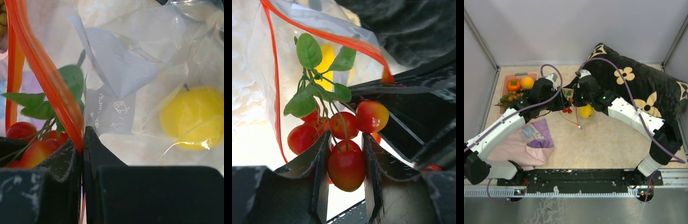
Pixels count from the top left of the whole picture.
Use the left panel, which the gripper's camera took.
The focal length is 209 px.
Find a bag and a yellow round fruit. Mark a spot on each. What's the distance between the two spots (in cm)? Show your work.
Bag: at (132, 67), depth ≈ 31.9 cm
Yellow round fruit: at (195, 117), depth ≈ 23.2 cm
Difference across the image ≈ 8.8 cm
Depth difference = 31.9 - 23.2 = 8.7 cm
Straight-line distance = sqrt(difference across the image^2 + depth difference^2) = sqrt(8.8^2 + 8.7^2) = 12.4 cm
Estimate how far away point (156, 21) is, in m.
0.31
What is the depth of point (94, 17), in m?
0.36
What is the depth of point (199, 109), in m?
0.23
